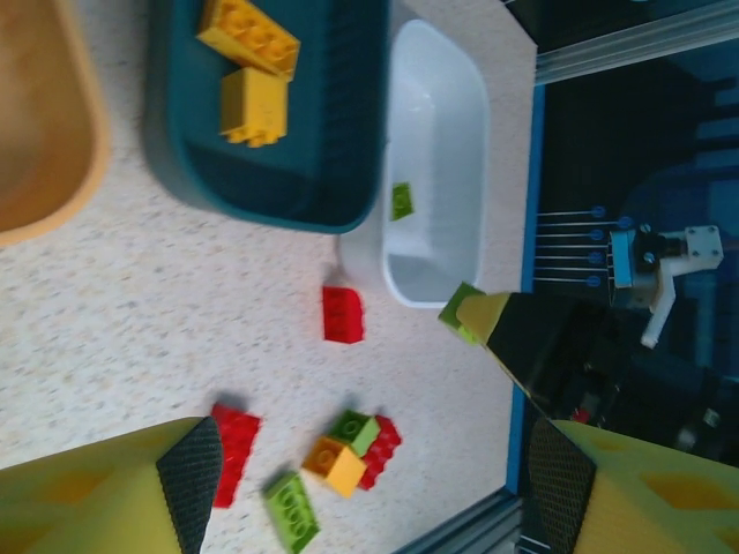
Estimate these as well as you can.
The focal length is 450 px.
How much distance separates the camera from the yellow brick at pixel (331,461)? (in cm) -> 37.1 centimetres
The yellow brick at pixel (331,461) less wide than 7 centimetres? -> Yes
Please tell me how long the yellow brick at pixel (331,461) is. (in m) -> 0.049 metres
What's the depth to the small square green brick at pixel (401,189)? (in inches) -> 16.9 inches
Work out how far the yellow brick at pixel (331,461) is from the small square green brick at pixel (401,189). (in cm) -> 25.1 centimetres
